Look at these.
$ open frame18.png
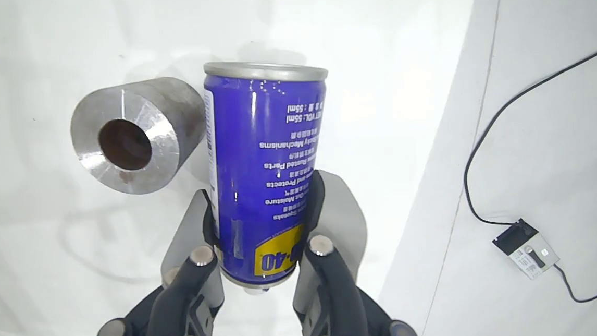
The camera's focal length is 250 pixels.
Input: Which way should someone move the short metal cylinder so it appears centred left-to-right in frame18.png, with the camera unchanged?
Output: Right.
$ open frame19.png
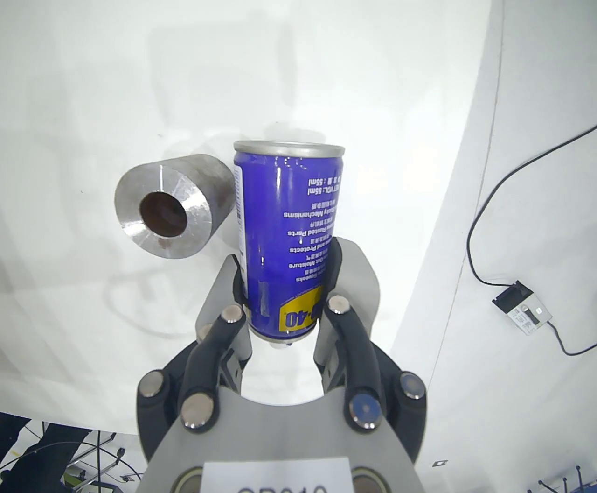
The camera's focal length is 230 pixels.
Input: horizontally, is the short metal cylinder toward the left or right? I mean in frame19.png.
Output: Left.
